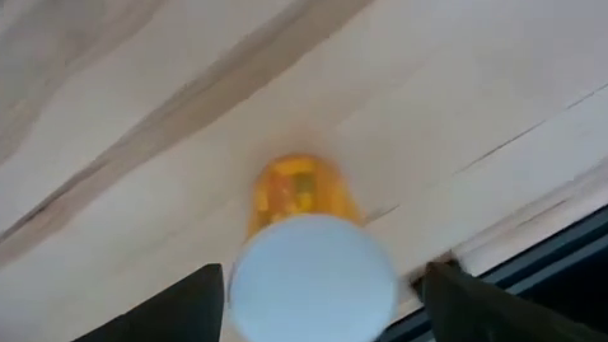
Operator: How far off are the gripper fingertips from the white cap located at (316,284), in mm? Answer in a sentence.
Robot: The distance from the fingertips to the white cap located at (316,284) is 4 mm.
